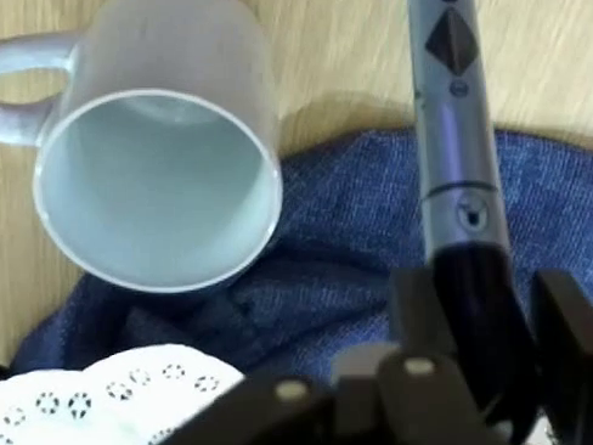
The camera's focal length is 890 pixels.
What distance is the pen at 453,71 from the camera at?
Answer: 0.190m or so.
What distance separates pixel 67,170 from the camera?
Answer: Close to 0.346m.
which is deeper pixel 512,3 or pixel 248,388
Answer: Pixel 512,3 lies farther out.
Is pixel 450,89 or is pixel 492,22 the farther one from the camera?
Answer: The farther one is pixel 492,22.
Work out how far pixel 531,82 is from the camera's viewpoint.
Answer: That's 0.446m.
So how far away from us is pixel 208,387 in this picture?
Answer: About 0.438m.
